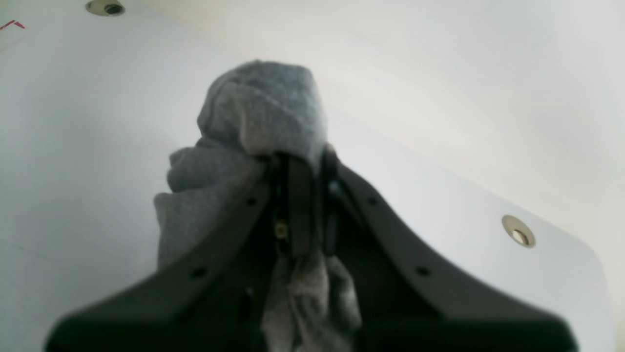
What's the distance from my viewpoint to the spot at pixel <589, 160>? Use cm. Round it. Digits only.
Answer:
49
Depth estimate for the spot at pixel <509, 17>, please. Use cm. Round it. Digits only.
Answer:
43
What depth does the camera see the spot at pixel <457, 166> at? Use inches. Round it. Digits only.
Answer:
22
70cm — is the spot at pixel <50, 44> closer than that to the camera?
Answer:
yes
